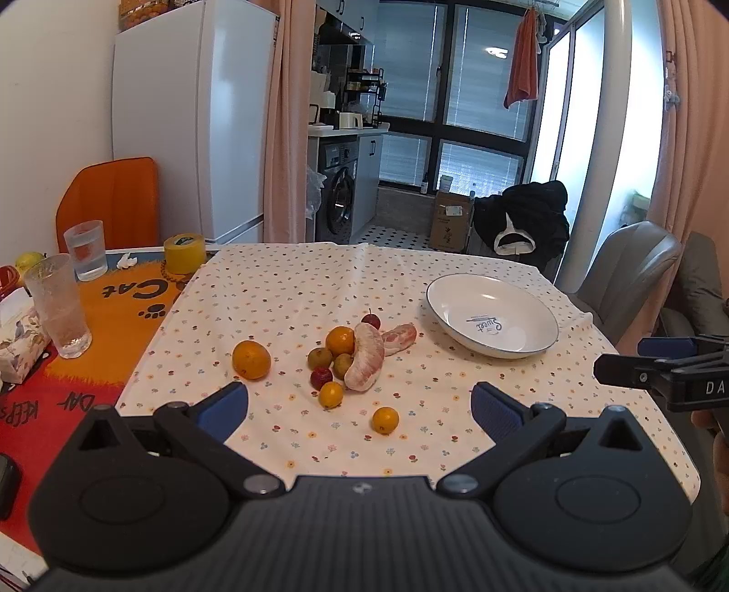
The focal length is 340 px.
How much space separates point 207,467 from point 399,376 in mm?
339

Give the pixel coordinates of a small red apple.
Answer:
(371,319)

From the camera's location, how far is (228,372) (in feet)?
1.159

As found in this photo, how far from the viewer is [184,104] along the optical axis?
32.51 inches

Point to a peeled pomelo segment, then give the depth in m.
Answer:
(366, 363), 0.362 m

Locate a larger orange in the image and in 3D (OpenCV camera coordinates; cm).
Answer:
[251,359], at (-11.5, 5.8, 34.1)

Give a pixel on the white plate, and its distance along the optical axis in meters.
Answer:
[491,314], 0.514 meters

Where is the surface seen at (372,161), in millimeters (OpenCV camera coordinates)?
(82, -1134, 2533)

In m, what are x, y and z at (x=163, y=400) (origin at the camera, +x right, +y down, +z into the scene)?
(-0.210, 0.102, 0.307)

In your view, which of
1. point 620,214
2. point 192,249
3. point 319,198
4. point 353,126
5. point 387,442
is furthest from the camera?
point 353,126

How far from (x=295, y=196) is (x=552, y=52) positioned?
222.7 cm

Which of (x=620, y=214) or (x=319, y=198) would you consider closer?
(x=620, y=214)

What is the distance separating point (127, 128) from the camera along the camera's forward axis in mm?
901

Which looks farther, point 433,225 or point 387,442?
point 433,225

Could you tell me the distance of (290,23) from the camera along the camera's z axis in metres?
0.971

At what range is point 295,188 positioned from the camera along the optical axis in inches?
54.32

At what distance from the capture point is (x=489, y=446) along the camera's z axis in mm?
306

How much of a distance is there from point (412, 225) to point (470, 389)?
2.737 m

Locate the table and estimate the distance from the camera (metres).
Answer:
[283, 291], 0.524 metres

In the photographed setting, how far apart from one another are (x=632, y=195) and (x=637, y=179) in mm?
81

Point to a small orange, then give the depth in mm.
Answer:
[385, 420], 309 mm

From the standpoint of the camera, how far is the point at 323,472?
0.269 meters

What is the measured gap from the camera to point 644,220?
1.063m
